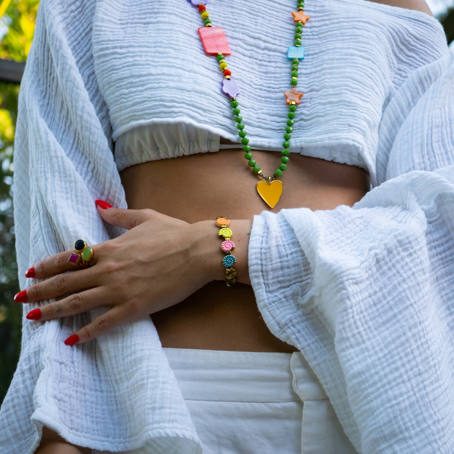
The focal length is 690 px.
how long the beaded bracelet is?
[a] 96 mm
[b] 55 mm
b
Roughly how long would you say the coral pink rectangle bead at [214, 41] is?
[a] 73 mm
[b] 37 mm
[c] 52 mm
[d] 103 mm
b
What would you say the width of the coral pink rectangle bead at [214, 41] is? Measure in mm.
25 mm
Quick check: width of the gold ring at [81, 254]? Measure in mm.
20 mm
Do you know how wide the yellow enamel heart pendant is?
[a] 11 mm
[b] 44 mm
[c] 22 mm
c
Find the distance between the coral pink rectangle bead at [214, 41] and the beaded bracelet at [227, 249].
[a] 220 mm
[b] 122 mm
a
